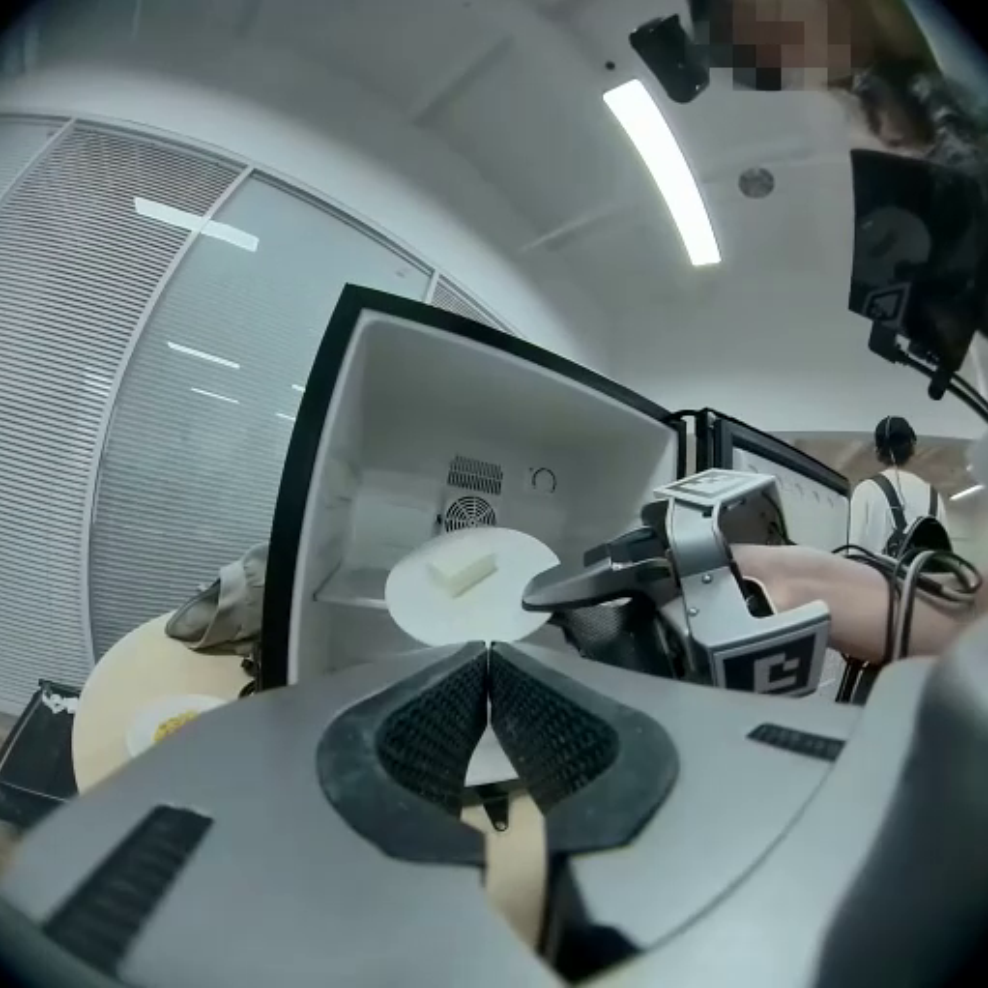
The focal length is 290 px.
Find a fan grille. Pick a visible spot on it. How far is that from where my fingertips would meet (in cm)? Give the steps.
Where the fingertips would meet: at (502, 628), depth: about 11.0 cm
Fan grille: at (468, 511), depth: about 43.5 cm
Ahead = object depth - fingertip depth = 43.5 - 11.0 = 32.5 cm
Right of the fingertips: about -2.9 cm
Down from the fingertips: about -2.8 cm
Straight-line distance = sqrt(ahead^2 + right^2 + down^2) = sqrt(32.5^2 + (-2.9)^2 + (-2.8)^2) = 32.7 cm
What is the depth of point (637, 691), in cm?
6.3
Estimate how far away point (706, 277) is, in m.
2.02
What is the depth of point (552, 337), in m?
2.28
